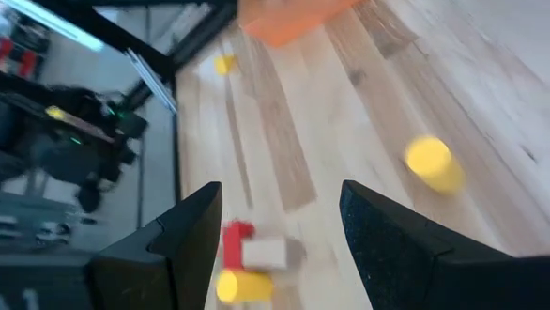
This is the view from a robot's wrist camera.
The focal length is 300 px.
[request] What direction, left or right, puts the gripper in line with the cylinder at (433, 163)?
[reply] right
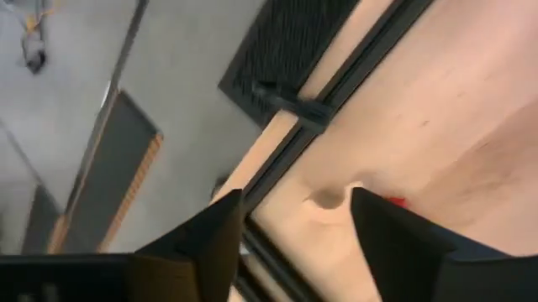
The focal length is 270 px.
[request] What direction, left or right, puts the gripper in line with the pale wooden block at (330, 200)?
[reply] right
